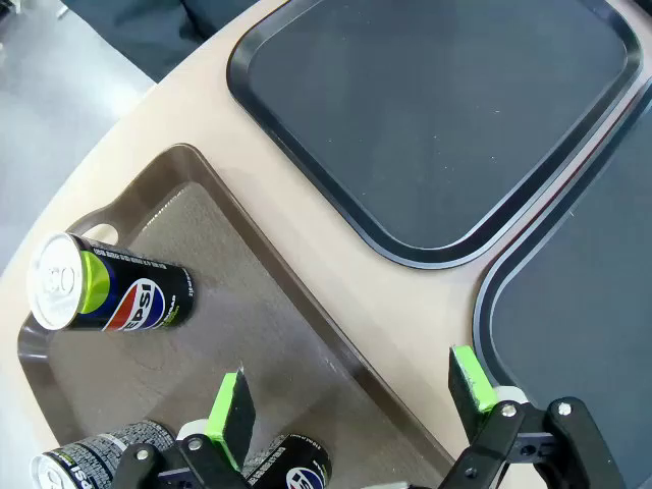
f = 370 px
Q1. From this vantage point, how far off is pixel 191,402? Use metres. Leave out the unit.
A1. 0.252

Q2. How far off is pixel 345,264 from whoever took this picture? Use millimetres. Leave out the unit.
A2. 249

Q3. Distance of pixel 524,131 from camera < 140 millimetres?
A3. no

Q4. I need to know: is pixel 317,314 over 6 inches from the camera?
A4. yes

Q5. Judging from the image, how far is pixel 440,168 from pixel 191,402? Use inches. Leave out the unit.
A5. 9.9

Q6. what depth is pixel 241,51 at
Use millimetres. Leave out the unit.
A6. 284

